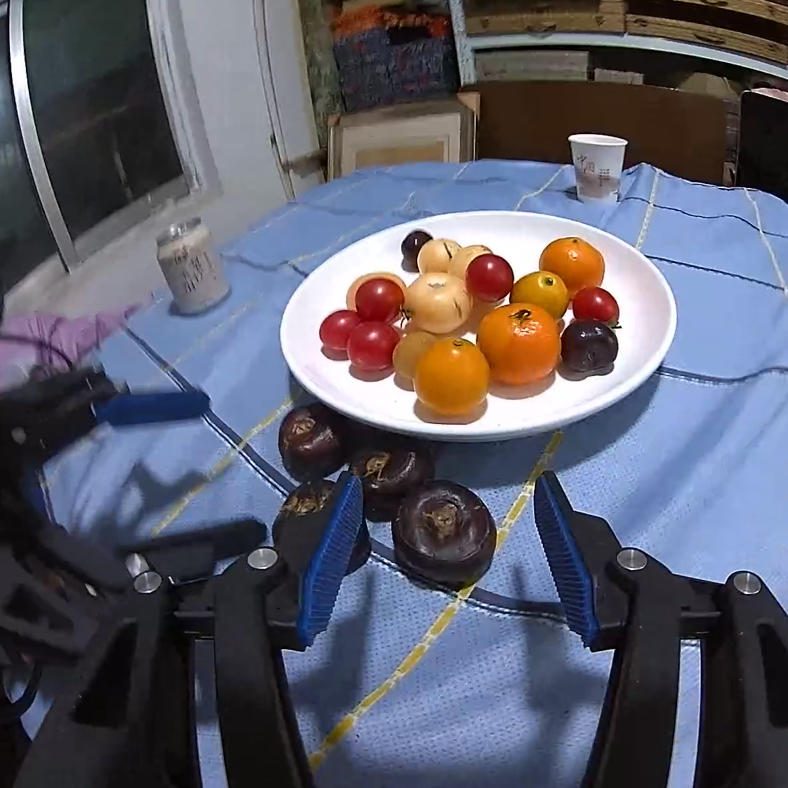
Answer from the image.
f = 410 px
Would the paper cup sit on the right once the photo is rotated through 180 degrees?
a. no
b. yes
a

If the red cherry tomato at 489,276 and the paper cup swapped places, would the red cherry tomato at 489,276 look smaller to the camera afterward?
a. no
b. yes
b

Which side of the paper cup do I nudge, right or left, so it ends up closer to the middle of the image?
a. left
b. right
b

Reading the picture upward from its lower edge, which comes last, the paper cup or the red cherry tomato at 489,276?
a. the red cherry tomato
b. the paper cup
b

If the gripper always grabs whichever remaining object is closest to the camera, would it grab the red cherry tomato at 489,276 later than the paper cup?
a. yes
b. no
b

